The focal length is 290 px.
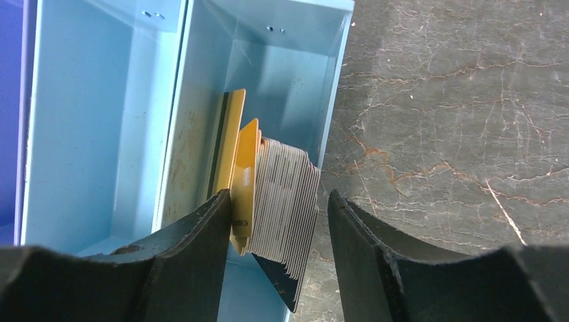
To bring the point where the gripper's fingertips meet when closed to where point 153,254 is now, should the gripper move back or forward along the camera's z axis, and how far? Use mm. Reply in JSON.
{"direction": "back", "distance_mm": 80}

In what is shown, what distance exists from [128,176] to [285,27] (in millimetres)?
154

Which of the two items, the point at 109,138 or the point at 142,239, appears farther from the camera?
the point at 109,138

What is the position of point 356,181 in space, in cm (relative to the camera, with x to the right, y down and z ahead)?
(5.2, 1.4, 20.5)

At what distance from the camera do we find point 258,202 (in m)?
0.135

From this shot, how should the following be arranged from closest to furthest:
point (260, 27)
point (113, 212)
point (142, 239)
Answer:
point (142, 239)
point (260, 27)
point (113, 212)

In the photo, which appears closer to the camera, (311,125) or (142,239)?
(142,239)

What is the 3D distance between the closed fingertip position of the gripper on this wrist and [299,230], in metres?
0.023

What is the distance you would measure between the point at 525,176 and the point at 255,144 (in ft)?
0.615

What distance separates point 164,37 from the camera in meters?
0.204

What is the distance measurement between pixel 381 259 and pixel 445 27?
7.28 inches

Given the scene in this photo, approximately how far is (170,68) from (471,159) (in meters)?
0.220

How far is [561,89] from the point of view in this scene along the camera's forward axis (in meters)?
0.187

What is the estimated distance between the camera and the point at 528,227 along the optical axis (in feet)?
0.645

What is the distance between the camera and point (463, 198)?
0.199 m

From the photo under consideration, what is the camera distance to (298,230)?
0.134 m

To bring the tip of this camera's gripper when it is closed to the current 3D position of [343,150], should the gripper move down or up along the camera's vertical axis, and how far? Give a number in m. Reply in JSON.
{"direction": "up", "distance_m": 0.025}

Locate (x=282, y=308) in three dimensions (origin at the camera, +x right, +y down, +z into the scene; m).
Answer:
(0.000, 0.088, 0.172)

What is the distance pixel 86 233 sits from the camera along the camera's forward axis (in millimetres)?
198

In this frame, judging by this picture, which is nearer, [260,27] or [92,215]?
[260,27]

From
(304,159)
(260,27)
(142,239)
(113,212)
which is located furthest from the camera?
(113,212)

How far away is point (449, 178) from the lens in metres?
0.199

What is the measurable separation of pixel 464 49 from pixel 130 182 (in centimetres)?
25.2

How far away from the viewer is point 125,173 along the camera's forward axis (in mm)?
215

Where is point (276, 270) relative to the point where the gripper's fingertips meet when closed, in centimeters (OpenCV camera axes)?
(-0.1, 3.4, -1.3)

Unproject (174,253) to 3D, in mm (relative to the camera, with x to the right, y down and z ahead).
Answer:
(-27, 23, 71)

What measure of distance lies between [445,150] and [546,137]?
0.211 ft
